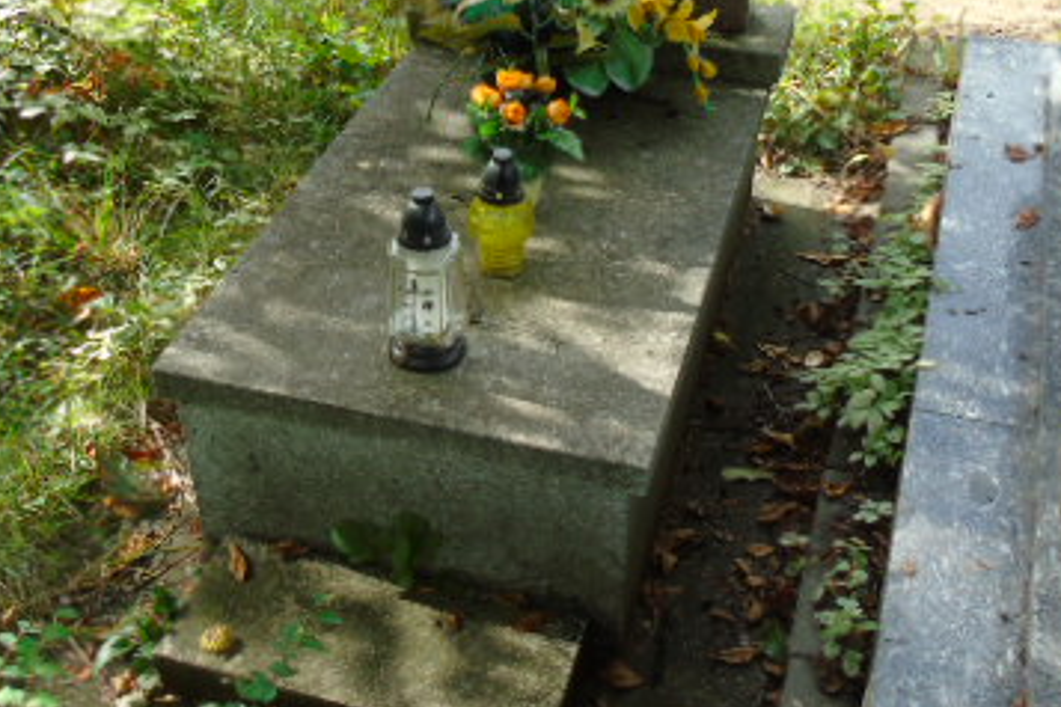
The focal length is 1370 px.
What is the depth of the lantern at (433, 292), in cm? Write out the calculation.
Opposite edges: (428, 188), (427, 373)
True size ≈ 25.9 cm
Size in pixels = √((428 − 427)² + (373 − 188)²) = 185 px
Depth = focal length × true size ÷ size in pixels = 1370 × 25.9 ÷ 185 = 191.8 cm
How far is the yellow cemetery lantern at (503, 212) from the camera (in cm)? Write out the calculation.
Opposite edges: (505, 147), (498, 278)
True size ≈ 18.8 cm
Size in pixels = √((505 − 498)² + (278 − 147)²) = 131 px
Depth = focal length × true size ÷ size in pixels = 1370 × 18.8 ÷ 131 = 196.6 cm
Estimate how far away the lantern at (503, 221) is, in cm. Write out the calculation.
Opposite edges: (506, 148), (499, 278)
True size ≈ 18.6 cm
Size in pixels = √((506 − 499)² + (278 − 148)²) = 130 px
Depth = focal length × true size ÷ size in pixels = 1370 × 18.6 ÷ 130 = 196.0 cm
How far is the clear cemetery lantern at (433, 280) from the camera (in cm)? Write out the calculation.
Opposite edges: (431, 188), (426, 372)
True size ≈ 25.7 cm
Size in pixels = √((431 − 426)² + (372 − 188)²) = 184 px
Depth = focal length × true size ÷ size in pixels = 1370 × 25.7 ÷ 184 = 191.4 cm
